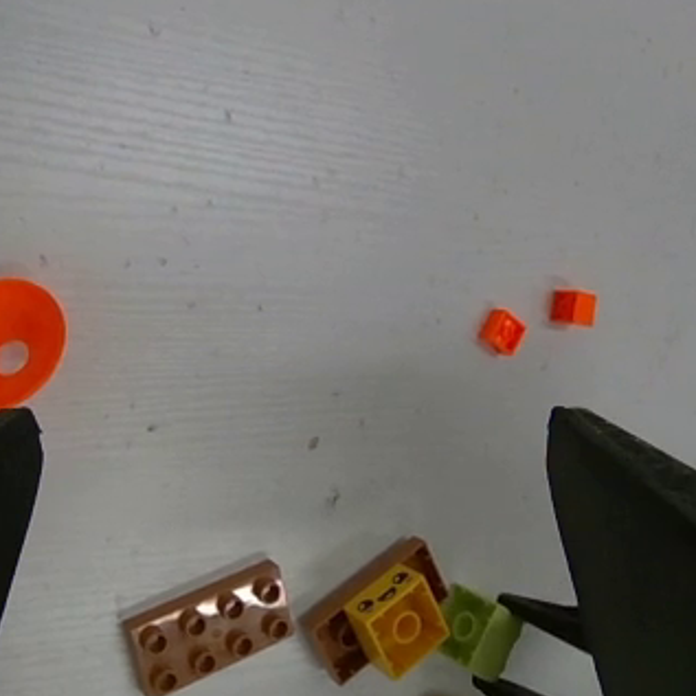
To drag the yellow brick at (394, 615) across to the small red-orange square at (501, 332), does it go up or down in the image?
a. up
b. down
a. up
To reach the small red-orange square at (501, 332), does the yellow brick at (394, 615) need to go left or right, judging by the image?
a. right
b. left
a. right
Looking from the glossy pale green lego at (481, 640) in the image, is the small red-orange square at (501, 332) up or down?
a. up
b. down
a. up
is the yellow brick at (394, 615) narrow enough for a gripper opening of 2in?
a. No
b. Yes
b. Yes
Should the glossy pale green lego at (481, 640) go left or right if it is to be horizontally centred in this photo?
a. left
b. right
a. left
